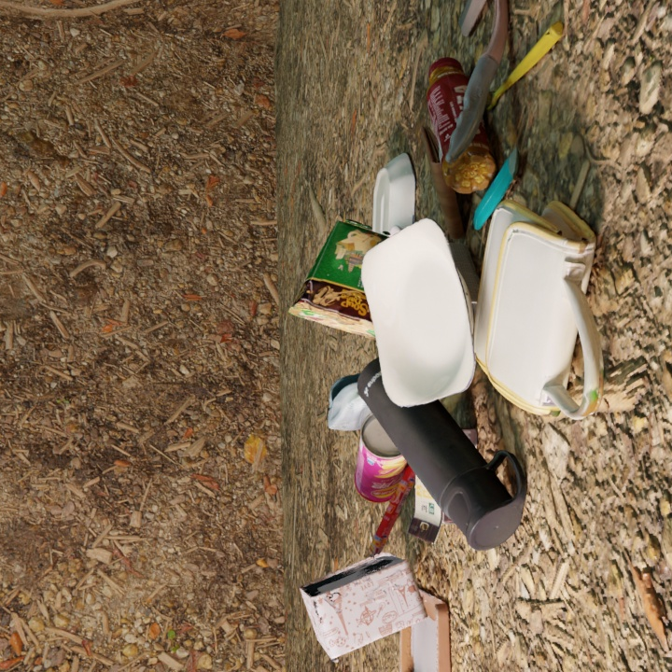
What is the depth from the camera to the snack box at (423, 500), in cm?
97.9
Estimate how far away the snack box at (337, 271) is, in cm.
93.4
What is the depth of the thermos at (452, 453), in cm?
88.1
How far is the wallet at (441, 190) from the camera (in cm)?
100.9
